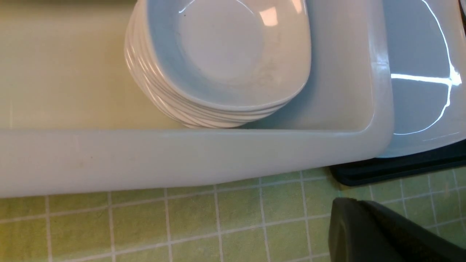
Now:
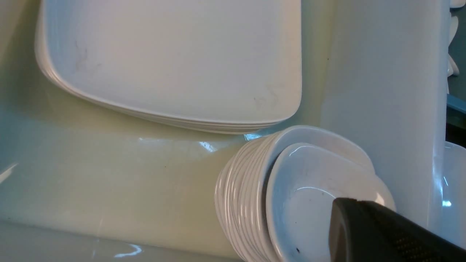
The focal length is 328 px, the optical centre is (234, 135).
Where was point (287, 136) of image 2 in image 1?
out of view
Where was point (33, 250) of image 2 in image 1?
out of view
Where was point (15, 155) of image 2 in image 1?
out of view
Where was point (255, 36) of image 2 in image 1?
out of view
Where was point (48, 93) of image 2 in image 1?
out of view
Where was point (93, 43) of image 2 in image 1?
out of view
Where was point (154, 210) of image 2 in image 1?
[68, 97]
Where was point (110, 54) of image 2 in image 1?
out of view
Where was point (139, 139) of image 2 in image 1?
[28, 24]
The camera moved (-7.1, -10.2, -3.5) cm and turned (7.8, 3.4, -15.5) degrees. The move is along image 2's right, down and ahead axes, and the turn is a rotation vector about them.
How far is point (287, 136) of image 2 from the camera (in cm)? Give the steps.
Same point in image 1: out of view, so can't triangulate
Depth ≈ 27.1 cm
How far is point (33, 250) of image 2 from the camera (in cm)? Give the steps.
Same point in image 1: out of view, so can't triangulate
Depth ≈ 26.0 cm
